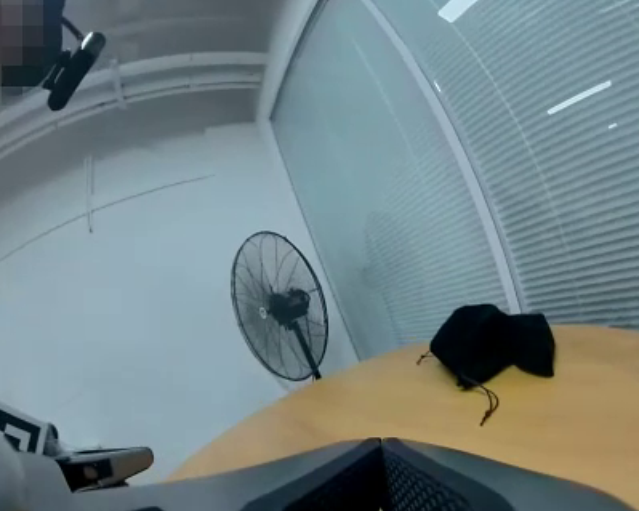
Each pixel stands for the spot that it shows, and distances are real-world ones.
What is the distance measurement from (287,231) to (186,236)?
60.0cm

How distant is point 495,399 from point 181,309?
4.823 ft

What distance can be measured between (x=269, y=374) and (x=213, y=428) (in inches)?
17.19

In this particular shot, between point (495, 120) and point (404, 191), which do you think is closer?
point (495, 120)

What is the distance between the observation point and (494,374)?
29.8 cm

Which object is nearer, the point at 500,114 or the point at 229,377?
the point at 500,114

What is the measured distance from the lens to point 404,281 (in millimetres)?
913

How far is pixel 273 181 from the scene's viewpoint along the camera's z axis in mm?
1716

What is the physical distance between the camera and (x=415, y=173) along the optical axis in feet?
2.506

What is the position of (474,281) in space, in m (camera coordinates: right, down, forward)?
(0.462, 0.062, 0.628)

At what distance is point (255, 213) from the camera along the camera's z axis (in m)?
1.608

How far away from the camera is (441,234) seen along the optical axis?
0.718 m

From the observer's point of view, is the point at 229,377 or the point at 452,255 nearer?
the point at 452,255

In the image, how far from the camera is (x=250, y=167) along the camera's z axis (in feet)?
5.611

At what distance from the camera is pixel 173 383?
3.795ft

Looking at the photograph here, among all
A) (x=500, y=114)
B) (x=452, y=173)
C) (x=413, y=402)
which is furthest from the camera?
(x=452, y=173)

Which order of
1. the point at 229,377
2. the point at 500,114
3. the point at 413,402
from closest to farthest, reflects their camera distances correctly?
the point at 413,402 < the point at 500,114 < the point at 229,377

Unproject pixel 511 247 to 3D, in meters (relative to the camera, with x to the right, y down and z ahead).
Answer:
(0.491, -0.045, 0.511)

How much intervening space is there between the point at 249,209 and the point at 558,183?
5.106ft

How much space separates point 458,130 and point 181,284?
145.3 cm

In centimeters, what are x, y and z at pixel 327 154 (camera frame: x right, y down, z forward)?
(2.4, -48.6, 119.0)

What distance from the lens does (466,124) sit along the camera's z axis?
0.566 m

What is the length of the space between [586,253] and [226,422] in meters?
1.663
